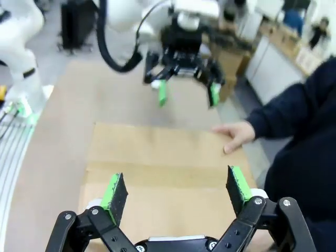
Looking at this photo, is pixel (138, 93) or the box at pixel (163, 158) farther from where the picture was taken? Pixel (138, 93).
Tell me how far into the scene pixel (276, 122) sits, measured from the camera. 43.5 cm.
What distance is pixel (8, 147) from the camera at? 51.1 cm.
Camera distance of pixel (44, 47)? 218.2 cm.
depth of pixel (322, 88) 35.0 cm.
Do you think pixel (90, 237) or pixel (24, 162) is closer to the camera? Pixel (90, 237).
